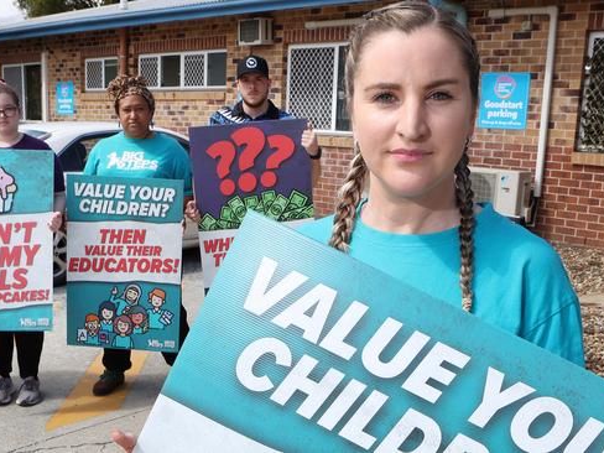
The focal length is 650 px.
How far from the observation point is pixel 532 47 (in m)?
7.77

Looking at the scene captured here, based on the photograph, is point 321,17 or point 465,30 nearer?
point 465,30

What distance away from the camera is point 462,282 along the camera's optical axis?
121cm

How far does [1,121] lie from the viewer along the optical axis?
3601 millimetres

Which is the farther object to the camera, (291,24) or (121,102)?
(291,24)

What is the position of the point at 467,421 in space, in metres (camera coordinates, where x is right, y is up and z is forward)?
(0.28, -0.33, 1.11)

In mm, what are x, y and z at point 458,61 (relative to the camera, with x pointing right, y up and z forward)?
(277, 293, 1160)

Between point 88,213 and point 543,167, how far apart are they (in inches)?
230

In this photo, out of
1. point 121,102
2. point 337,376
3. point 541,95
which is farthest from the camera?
point 541,95

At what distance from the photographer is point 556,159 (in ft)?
25.5

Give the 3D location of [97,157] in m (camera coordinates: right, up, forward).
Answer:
(-1.25, 0.42, 3.89)

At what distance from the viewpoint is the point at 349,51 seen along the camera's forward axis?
1297mm

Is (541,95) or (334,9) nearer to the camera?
(541,95)

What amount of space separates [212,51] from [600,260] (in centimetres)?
701

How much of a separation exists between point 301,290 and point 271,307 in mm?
64

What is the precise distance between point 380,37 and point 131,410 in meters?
3.19

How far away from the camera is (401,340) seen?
1.14 meters

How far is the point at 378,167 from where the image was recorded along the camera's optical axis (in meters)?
1.20

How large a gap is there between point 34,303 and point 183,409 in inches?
107

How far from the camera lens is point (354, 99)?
1239 mm

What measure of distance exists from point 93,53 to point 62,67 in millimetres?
1152

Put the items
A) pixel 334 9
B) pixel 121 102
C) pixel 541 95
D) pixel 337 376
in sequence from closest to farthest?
1. pixel 337 376
2. pixel 121 102
3. pixel 541 95
4. pixel 334 9

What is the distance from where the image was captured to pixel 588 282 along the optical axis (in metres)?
6.37
